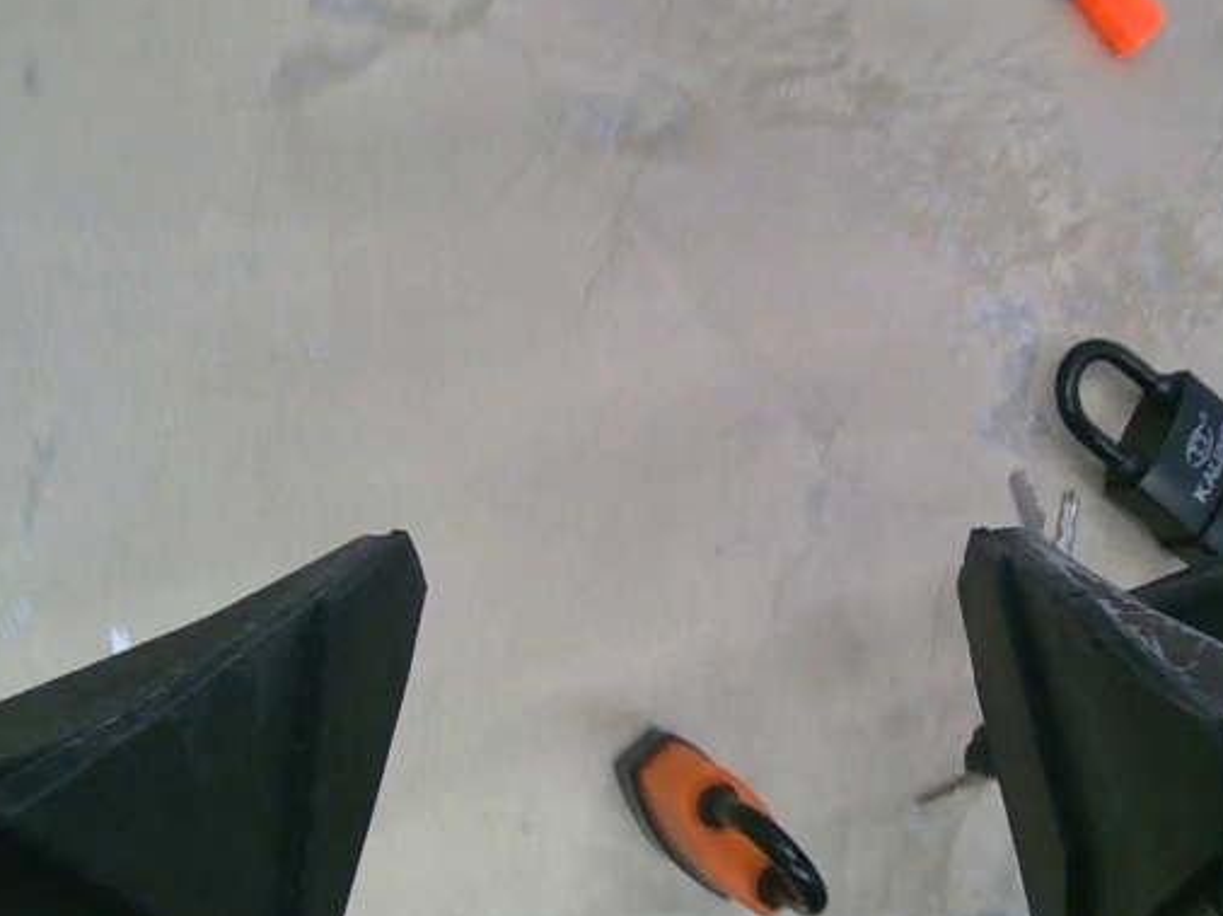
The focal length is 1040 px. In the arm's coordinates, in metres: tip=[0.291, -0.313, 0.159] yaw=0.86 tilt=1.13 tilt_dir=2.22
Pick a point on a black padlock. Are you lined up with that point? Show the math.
Black padlock: pixel (1192, 453)
Where the gripper would land, going straight down: (494, 594)
Gap right in the picture ≈ 0.231 m
Gap up in the picture ≈ 0.051 m
Picture right, in the arm's axes = (cos(yaw), sin(yaw)) = (cos(0.86), sin(0.86)) = (0.652, 0.758)
Picture up, in the arm's axes = (-sin(yaw), cos(yaw)) = (-0.758, 0.652)
Move = gap right × picture right + gap up × picture up = 0.231 × (0.652, 0.758) + 0.051 × (-0.758, 0.652) = (0.112, 0.208) m
Target = tip + move = (0.291, -0.313) + (0.112, 0.208) = (0.403, -0.105) m
Length of the move = √(0.112² + 0.208²) = 0.236 m
Lined up (within 0.02 m)? 0.236 ≥ 0.02, so no
